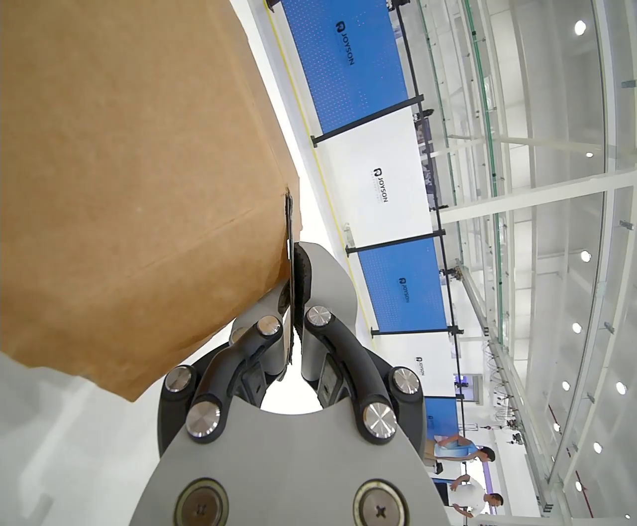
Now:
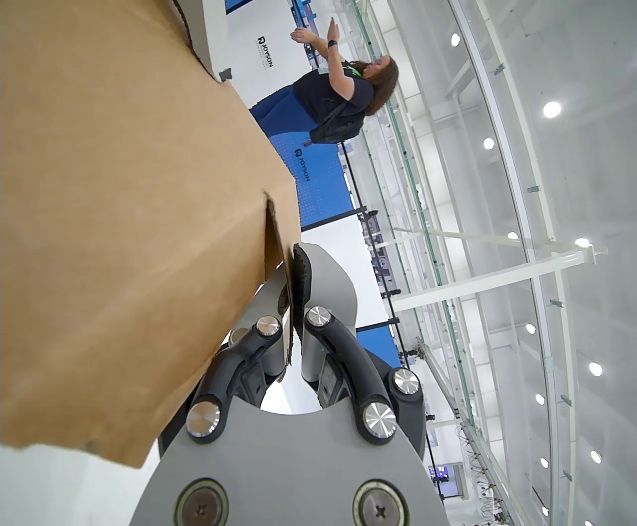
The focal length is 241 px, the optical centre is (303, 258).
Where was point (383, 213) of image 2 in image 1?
[438, 116]
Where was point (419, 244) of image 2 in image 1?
[477, 155]
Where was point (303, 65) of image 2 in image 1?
out of view
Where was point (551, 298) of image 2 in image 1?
[621, 219]
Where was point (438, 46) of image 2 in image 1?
out of view
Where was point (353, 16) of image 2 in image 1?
out of view
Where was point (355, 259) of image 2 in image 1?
[401, 168]
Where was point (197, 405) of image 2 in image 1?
on the gripper
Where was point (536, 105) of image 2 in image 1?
out of view
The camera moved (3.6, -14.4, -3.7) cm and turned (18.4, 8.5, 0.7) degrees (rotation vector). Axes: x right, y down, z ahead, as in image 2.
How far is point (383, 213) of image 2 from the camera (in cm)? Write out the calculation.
In image 1: (438, 116)
Lens distortion: too large to triangulate
Estimated depth ≈ 512.5 cm
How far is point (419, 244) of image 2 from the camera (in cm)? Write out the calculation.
In image 1: (477, 155)
Lens distortion: too large to triangulate
Estimated depth ≈ 506.6 cm
